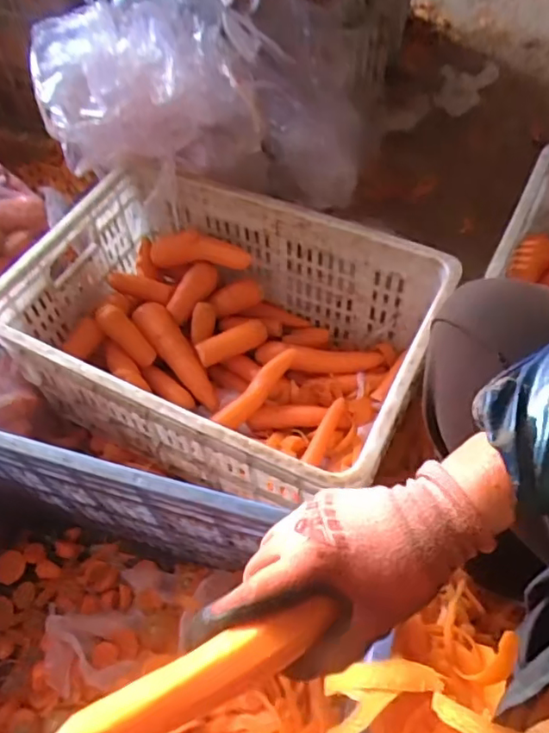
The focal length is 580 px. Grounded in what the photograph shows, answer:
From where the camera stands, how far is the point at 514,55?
5.984 ft

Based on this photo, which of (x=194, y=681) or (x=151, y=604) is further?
(x=151, y=604)

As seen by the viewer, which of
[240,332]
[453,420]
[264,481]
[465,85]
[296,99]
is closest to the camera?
[453,420]

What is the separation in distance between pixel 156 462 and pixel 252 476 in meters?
0.20

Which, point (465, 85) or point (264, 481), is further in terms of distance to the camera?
point (465, 85)

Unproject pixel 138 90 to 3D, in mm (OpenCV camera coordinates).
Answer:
(-175, -353, 755)

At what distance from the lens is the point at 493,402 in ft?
1.13

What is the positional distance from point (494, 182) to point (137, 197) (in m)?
0.85

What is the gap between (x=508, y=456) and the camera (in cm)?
31.8

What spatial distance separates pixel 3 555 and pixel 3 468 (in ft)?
0.59

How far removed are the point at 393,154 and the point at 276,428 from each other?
74.9 cm

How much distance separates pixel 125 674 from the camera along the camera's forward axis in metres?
0.68

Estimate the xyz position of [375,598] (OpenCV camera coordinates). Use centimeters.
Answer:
(5.4, 12.5, 31.0)

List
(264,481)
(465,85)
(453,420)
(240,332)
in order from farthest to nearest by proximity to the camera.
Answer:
(465,85)
(240,332)
(264,481)
(453,420)

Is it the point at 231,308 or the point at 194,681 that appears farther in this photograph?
the point at 231,308

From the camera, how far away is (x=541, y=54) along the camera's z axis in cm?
174.6

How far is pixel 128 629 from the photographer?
28.20 inches

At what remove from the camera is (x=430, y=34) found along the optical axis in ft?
5.97

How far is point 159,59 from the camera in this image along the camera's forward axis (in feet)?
2.62

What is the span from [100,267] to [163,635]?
55.2 centimetres

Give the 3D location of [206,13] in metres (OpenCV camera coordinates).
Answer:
(-0.094, -0.487, 0.815)

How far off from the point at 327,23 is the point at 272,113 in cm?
19.3

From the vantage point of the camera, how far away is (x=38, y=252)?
0.79m
